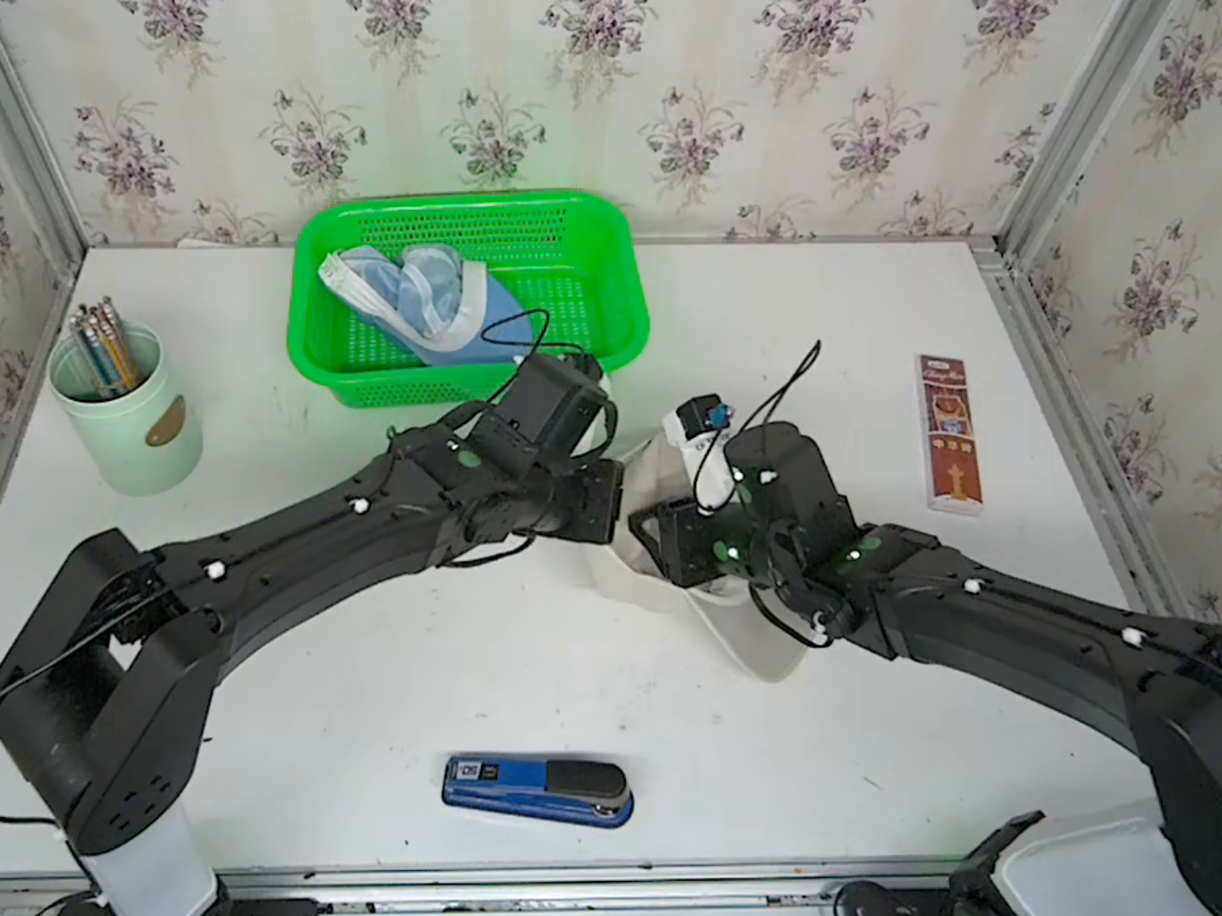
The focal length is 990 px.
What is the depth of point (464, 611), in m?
0.922
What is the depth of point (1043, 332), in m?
1.212
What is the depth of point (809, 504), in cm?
68.2
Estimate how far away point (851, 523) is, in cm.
69.9
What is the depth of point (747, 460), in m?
0.694
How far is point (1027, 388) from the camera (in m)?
1.099
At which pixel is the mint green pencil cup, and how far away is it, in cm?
(144, 439), 93.8 cm
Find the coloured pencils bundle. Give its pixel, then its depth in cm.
(109, 354), 92.3 cm
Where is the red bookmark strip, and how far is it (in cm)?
(951, 457), 102.2 cm
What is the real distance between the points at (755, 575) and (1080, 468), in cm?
52.6
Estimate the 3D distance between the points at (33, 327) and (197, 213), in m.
0.233
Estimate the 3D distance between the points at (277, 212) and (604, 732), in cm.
71.0
